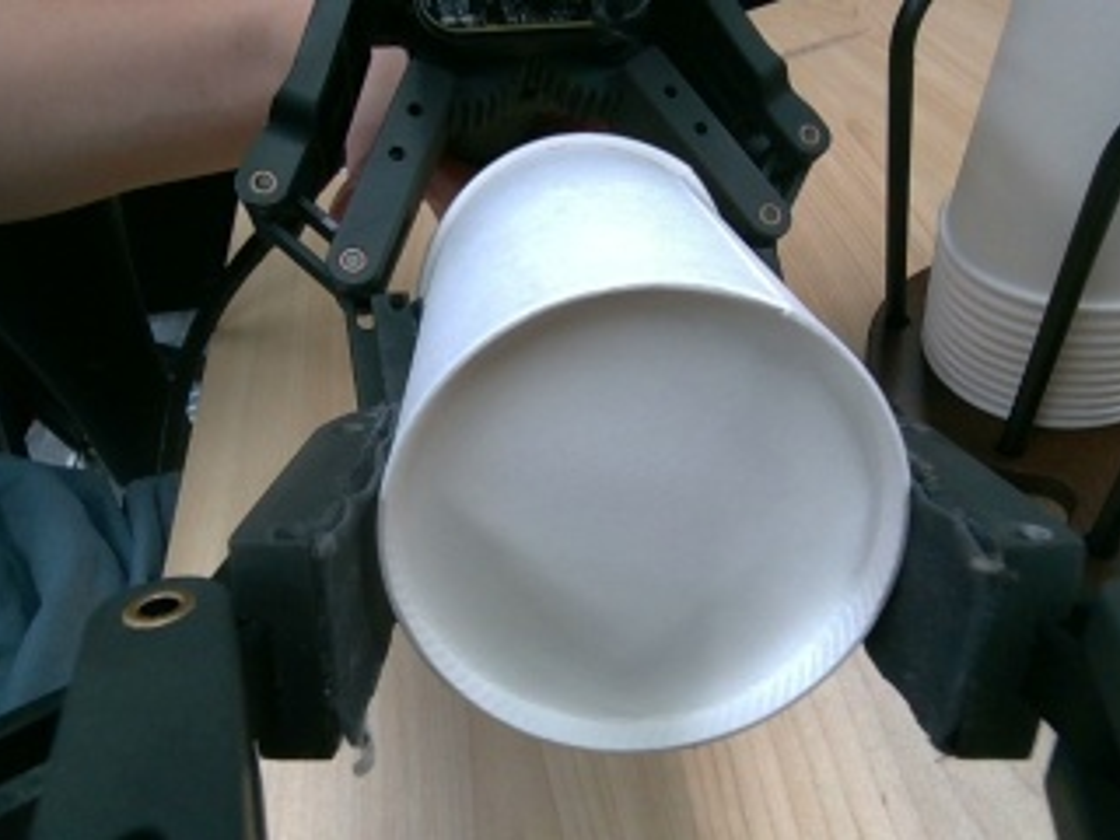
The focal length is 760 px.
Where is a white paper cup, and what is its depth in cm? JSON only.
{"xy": [645, 481], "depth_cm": 7.9}
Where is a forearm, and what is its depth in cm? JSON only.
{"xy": [8, 110], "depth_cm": 27.0}
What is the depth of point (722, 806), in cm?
19.7
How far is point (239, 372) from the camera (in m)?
0.371
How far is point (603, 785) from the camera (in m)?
0.207
